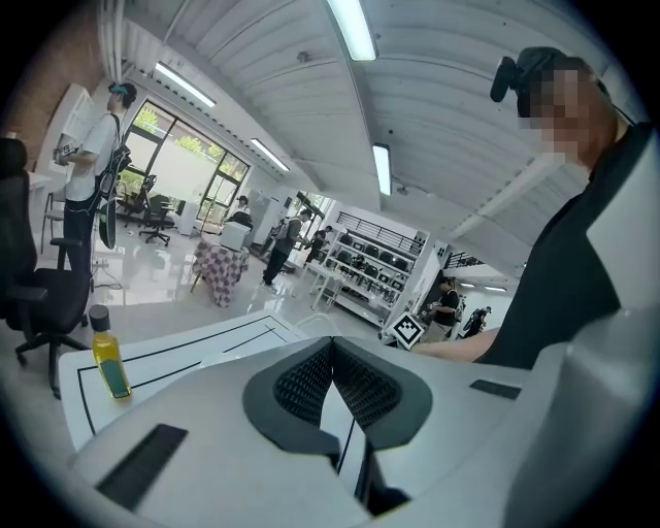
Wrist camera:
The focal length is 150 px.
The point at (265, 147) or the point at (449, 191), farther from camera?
the point at (265, 147)
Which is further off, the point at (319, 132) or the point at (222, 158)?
the point at (222, 158)
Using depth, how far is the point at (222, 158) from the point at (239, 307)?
458cm
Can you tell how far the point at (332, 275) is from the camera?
312cm
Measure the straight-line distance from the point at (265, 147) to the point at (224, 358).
384cm
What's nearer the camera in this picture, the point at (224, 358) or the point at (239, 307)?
the point at (224, 358)
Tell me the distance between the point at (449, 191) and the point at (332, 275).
269cm
